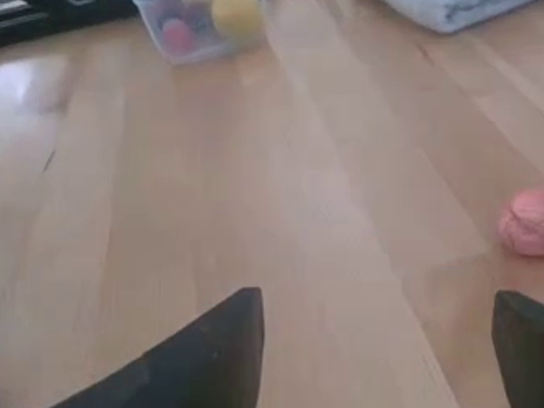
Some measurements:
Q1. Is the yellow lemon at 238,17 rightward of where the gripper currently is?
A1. No.

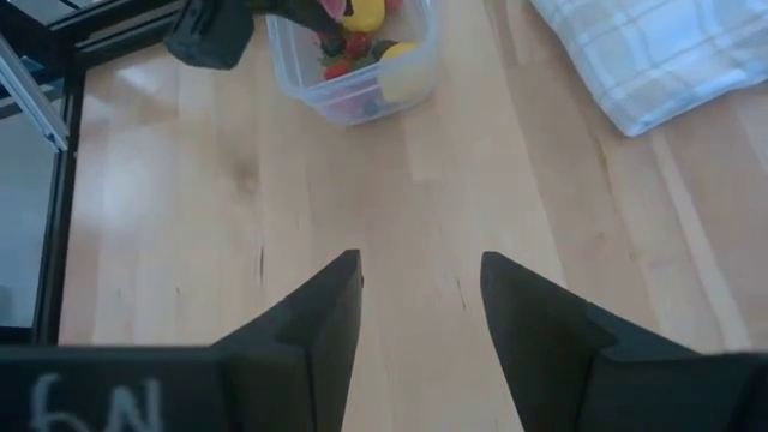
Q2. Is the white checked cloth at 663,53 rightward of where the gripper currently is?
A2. Yes.

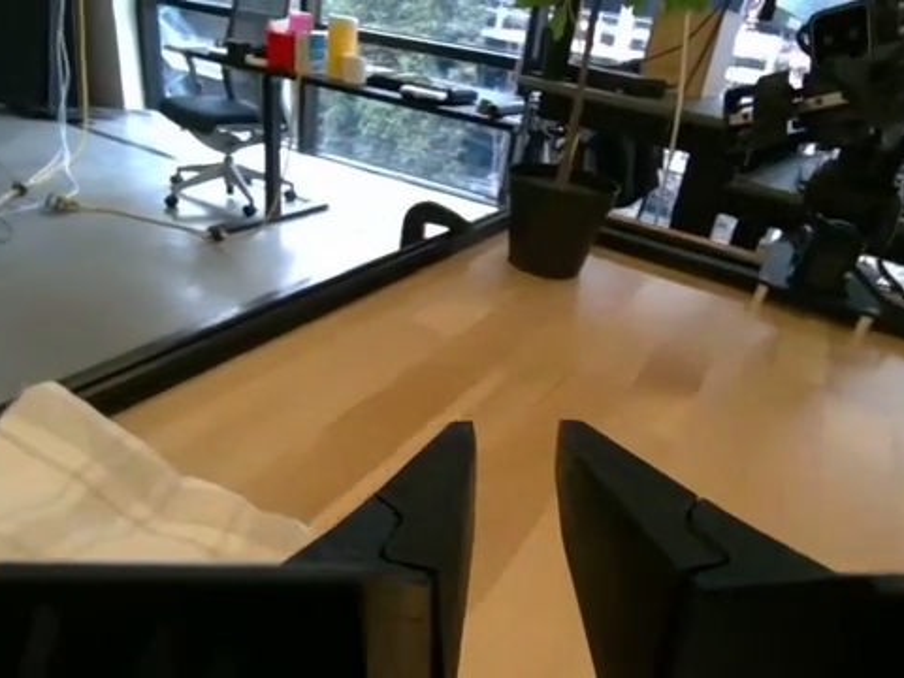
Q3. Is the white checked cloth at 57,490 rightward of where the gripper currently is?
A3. No.

